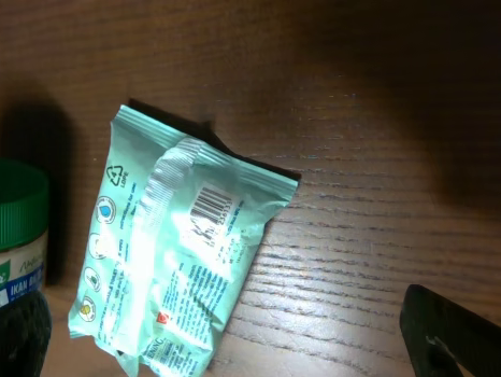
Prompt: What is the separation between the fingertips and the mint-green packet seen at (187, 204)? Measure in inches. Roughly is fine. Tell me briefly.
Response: approx 2 inches

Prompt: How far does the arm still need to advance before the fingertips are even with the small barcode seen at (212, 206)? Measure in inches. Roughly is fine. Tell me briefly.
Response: Still 2 inches.

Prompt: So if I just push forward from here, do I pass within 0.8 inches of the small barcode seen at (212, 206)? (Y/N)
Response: Y

